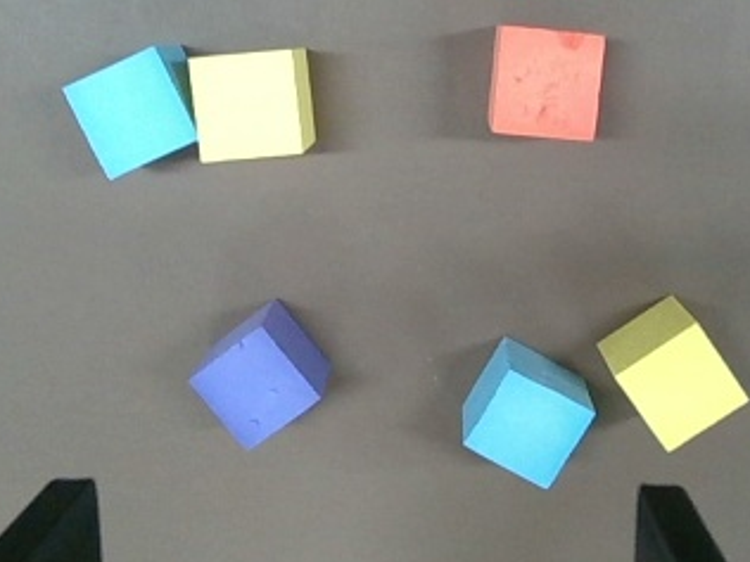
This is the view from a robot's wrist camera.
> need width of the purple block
3.0 inches.
